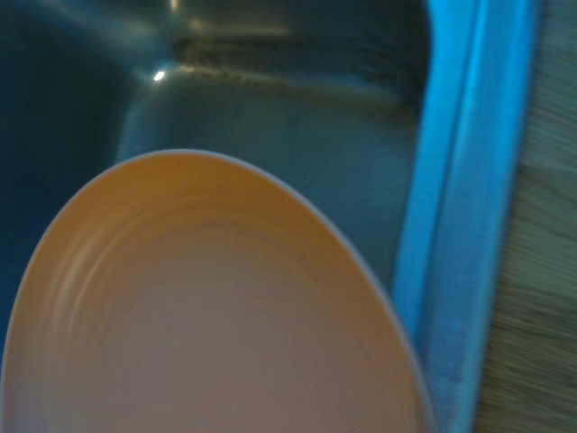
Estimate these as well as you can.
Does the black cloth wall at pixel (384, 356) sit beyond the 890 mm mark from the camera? no black cloth wall in this image
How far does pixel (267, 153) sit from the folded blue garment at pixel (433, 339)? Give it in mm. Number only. not found
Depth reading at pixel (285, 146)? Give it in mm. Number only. 483
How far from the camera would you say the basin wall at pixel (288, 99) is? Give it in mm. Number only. 487
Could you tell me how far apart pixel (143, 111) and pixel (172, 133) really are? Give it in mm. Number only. 45
